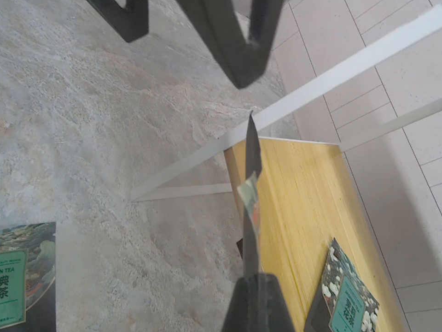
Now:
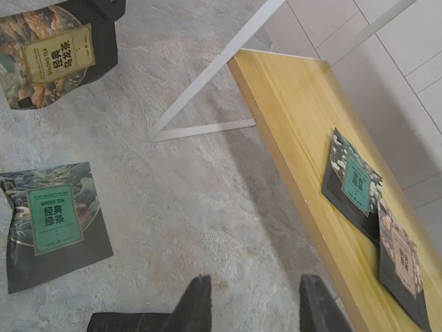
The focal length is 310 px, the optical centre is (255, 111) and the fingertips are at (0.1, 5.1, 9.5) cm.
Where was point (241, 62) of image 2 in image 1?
[239, 153]
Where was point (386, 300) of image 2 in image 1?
out of view
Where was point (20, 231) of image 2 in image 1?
out of view
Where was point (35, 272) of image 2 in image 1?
out of view
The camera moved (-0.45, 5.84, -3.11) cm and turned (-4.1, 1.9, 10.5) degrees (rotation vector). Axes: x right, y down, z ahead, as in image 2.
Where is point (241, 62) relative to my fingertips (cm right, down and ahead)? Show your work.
Same point in image 1: (239, 153)
Lens distortion: small, but non-square pixels can throw off triangulation
Depth ~ 28.7 cm
Right of the camera ~ -1.3 cm
Down from the camera ~ -4.2 cm
From the fingertips = (right, down, depth) - fingertips = (-1.3, -4.2, 28.7) - (0.1, 5.1, 9.5) = (-1.4, -9.3, 19.2) cm
Between the fingers? no
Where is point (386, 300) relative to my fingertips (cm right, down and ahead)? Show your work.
Same point in image 1: out of view, so can't triangulate
Depth ~ 24.9 cm
Right of the camera ~ 10.7 cm
Down from the camera ~ 14.1 cm
From the fingertips = (right, down, depth) - fingertips = (10.7, 14.1, 24.9) - (0.1, 5.1, 9.5) = (10.6, 9.0, 15.4) cm
Between the fingers? no
